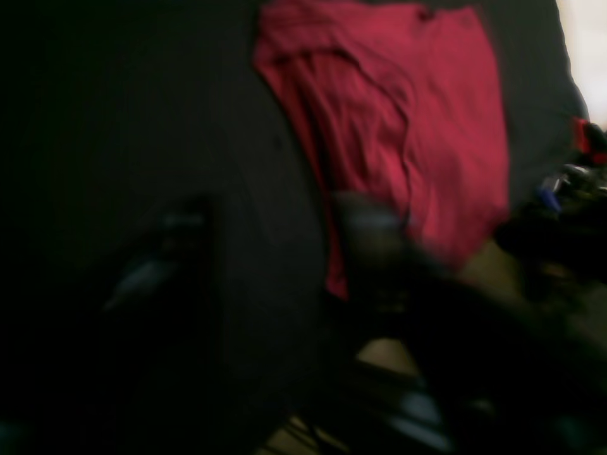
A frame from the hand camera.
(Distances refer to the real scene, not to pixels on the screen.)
straight-line distance the spot at pixel (227, 160) to the spot at pixel (257, 357) = 10.6 cm
straight-line distance the spot at pixel (134, 45) to the spot at pixel (293, 245) = 12.7 cm
straight-line distance the spot at pixel (377, 97) to the spot at pixel (221, 38) = 12.0 cm
depth to the spot at pixel (377, 97) = 25.2 cm
